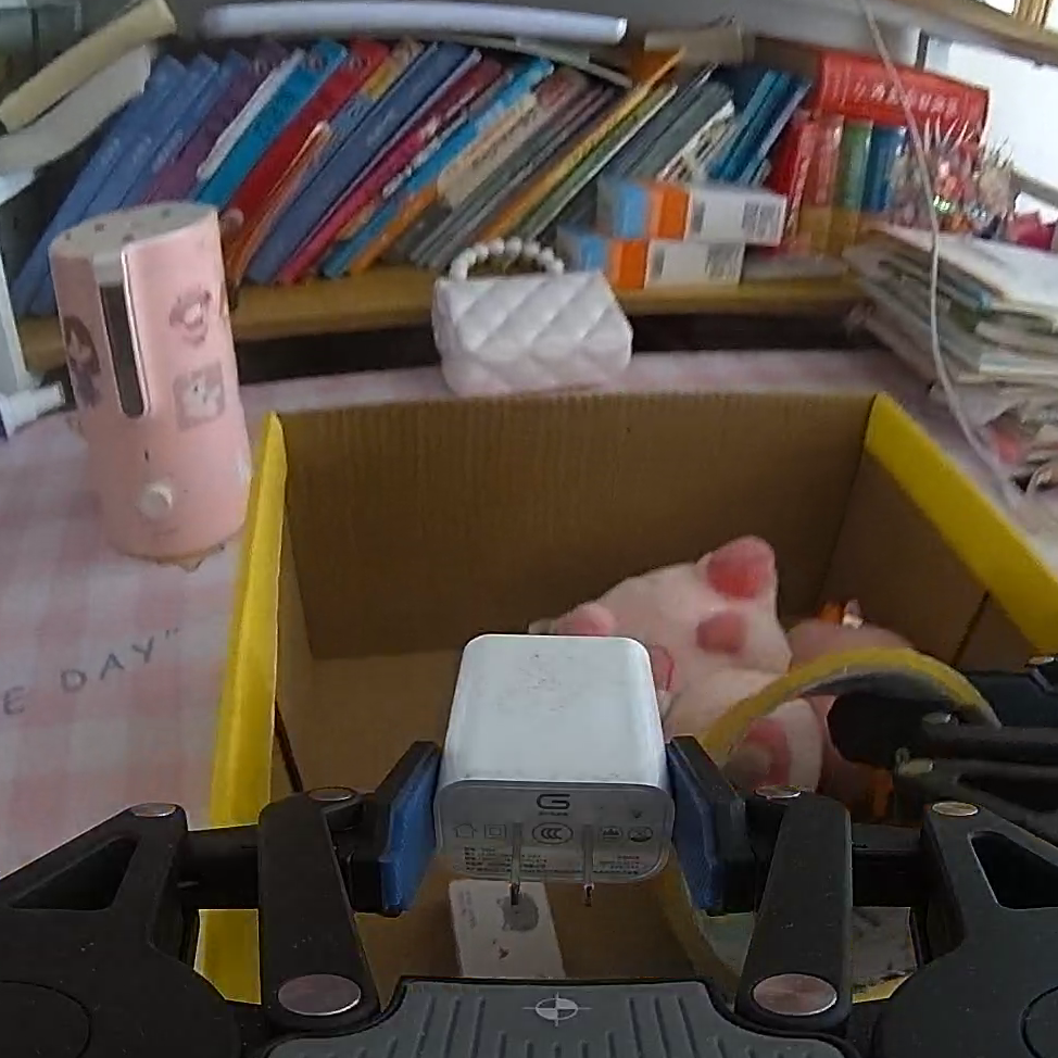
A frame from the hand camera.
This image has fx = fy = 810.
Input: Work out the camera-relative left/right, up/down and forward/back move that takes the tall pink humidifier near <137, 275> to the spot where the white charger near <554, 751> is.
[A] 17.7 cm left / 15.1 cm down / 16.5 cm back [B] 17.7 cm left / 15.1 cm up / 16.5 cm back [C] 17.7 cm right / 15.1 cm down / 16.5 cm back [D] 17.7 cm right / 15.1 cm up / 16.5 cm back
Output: [C]
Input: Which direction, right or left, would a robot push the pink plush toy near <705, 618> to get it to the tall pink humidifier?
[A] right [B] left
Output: [B]
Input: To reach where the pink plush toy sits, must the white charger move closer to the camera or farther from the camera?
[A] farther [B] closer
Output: [A]
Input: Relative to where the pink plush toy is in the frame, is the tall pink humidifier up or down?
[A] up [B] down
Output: [A]
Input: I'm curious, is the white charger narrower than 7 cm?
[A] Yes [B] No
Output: [A]
